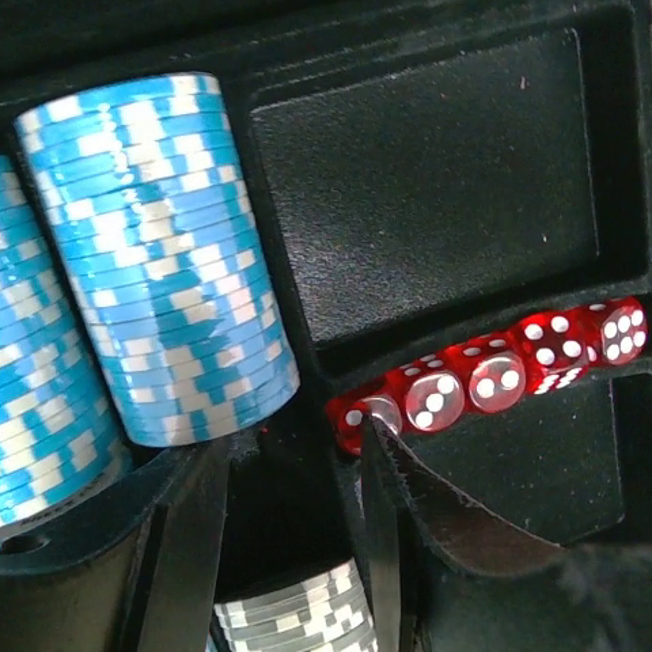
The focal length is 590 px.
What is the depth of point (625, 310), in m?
0.16
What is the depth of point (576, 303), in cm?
16.1
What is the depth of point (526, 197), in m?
0.16
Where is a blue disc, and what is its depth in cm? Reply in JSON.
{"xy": [207, 141], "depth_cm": 10.8}
